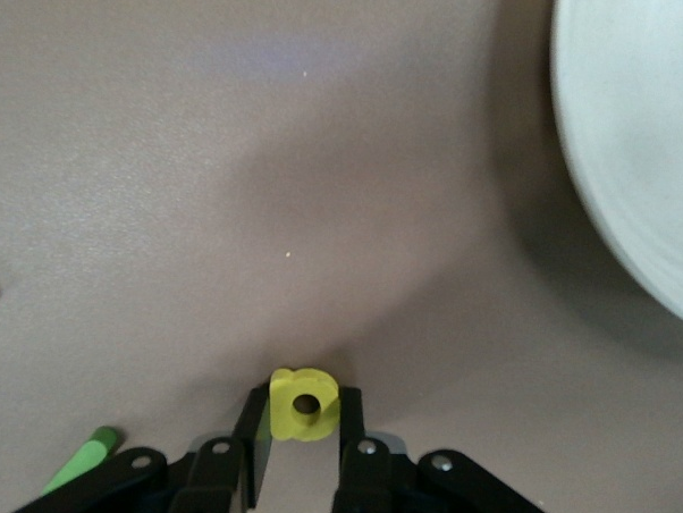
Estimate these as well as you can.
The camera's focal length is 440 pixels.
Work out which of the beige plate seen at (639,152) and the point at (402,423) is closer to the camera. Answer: The beige plate seen at (639,152) is closest.
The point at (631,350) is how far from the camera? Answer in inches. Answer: Estimated at 6.3 in.
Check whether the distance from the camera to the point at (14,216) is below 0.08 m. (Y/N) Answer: N
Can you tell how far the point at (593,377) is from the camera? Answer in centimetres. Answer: Maybe 16.2 cm.
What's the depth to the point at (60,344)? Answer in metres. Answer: 0.151 m or so.
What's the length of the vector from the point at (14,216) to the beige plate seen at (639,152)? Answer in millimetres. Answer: Straight line: 205 mm.
